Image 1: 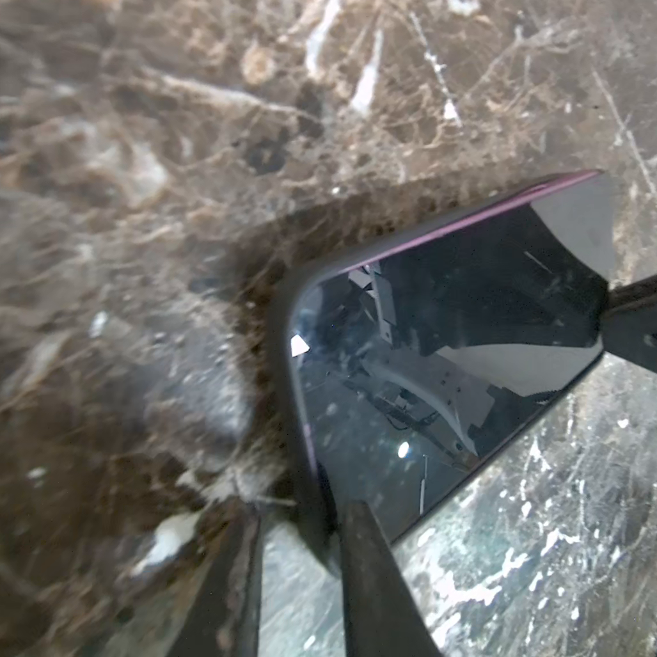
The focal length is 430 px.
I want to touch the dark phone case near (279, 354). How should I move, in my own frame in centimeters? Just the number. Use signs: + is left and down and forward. 0.4, -3.4, 1.4
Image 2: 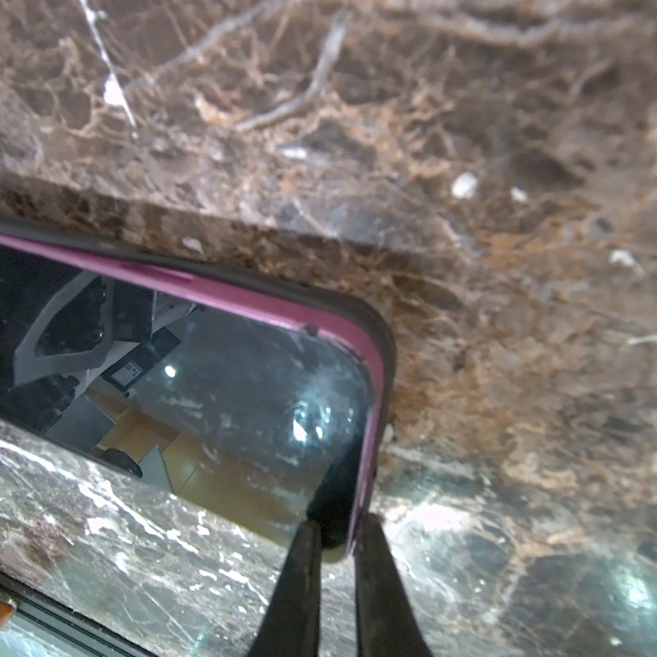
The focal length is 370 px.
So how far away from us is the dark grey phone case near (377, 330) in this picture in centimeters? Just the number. 7.6
